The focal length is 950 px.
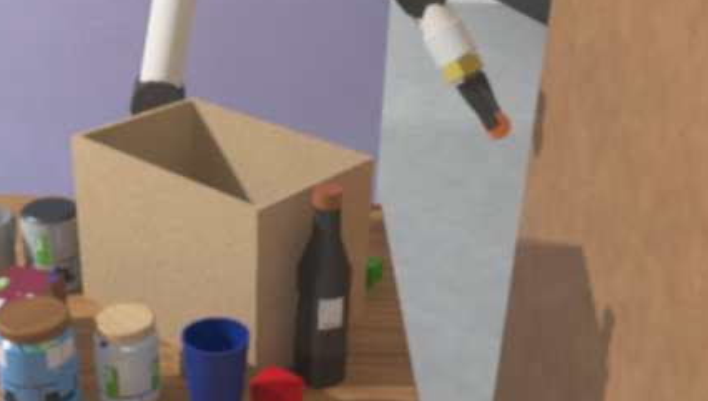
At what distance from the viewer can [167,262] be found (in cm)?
107.7

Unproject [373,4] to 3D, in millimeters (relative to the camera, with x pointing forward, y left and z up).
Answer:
(1570, -29, 319)

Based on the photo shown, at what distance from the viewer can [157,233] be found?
1072 millimetres

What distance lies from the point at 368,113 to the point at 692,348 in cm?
85.2

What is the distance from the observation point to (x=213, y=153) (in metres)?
1.263

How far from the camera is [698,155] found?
900 millimetres

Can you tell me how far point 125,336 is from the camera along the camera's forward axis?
95.8 centimetres

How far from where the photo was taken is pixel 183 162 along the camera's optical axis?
4.190 ft

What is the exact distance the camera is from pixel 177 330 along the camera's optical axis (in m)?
1.106

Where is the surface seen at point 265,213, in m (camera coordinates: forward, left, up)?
(0.970, 0.091, -0.014)

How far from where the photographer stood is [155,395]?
1.009m

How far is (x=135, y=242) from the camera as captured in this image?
1103 millimetres

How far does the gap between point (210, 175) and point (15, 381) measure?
0.434 m

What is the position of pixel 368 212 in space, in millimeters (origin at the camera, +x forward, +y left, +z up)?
(1130, -16, -14)
